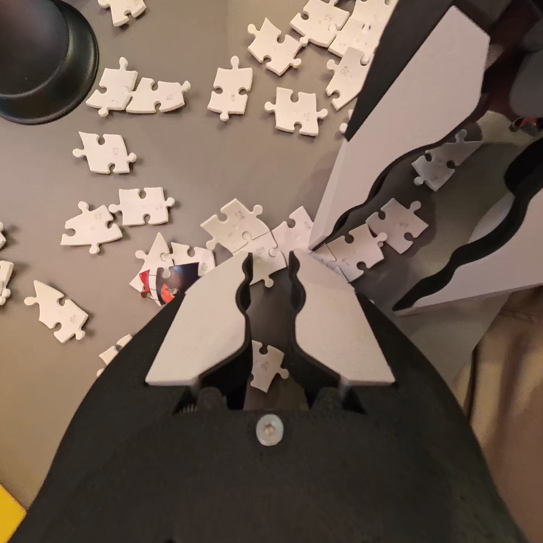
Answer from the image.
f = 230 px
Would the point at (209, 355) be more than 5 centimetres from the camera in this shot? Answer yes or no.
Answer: yes
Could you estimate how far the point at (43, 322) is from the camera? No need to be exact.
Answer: 15 centimetres
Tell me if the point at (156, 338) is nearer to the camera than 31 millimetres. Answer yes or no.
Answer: no
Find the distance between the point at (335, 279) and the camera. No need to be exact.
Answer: 10 centimetres
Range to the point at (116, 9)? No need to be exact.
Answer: 16 centimetres
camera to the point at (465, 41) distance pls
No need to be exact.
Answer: 6 centimetres
